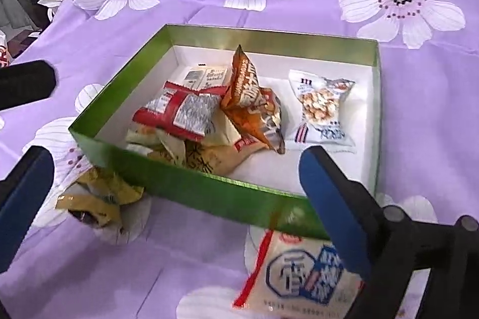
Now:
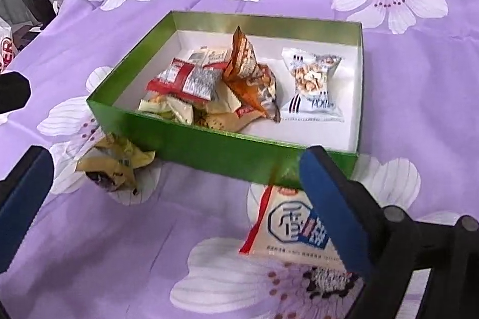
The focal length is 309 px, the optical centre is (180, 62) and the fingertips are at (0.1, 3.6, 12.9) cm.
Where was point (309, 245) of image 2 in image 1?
[311, 300]
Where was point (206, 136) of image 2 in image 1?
[200, 175]
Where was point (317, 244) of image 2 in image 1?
[320, 299]
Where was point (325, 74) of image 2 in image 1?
[337, 101]
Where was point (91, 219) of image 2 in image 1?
[74, 256]
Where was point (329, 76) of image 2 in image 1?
[341, 102]
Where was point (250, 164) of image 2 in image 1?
[249, 205]
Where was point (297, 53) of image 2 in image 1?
[305, 76]
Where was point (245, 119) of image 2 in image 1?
[245, 151]
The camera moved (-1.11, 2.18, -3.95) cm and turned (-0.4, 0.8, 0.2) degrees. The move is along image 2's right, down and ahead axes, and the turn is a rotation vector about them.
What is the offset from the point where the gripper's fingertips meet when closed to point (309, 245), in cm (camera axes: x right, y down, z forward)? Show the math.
Match in image 1: (311, 300)
Lens distortion: too large to triangulate
Estimated depth: about 19.5 cm
Right of the camera: about 10.1 cm
Down from the camera: about 14.3 cm
Offset = (right, down, depth) - fingertips = (10.1, 14.3, 19.5) - (0.1, 3.6, 12.9) = (10.0, 10.7, 6.6) cm
Would the fingertips close on that exact spot? no
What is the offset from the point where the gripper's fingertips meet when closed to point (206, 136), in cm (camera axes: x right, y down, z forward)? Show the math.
Match in image 1: (200, 175)
Lens distortion: too large to triangulate
Estimated depth: about 25.6 cm
Right of the camera: about 2.2 cm
Down from the camera: about 6.3 cm
Offset = (right, down, depth) - fingertips = (2.2, 6.3, 25.6) - (0.1, 3.6, 12.9) = (2.1, 2.7, 12.7) cm
Would the fingertips close on that exact spot? no
